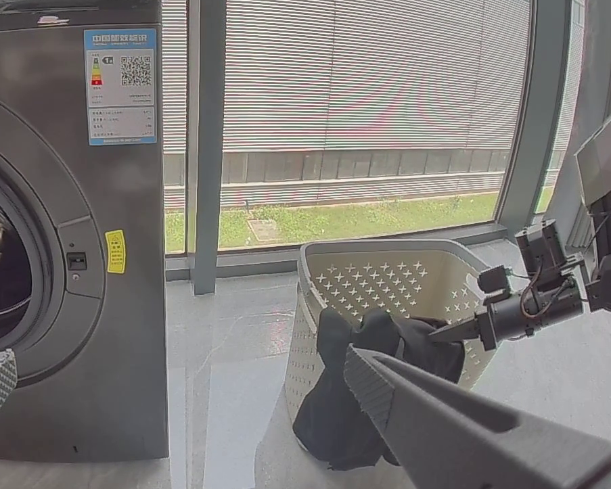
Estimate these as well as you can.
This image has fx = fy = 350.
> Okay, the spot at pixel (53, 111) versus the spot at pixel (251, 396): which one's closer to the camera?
The spot at pixel (53, 111) is in front.
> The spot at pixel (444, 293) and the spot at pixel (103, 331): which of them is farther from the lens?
The spot at pixel (444, 293) is the farther one.
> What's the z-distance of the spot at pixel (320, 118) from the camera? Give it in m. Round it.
1.09 m, roughly.
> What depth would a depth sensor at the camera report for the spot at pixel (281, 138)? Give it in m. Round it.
1.07 m.
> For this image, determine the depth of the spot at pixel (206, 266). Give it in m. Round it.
1.01 m, roughly.
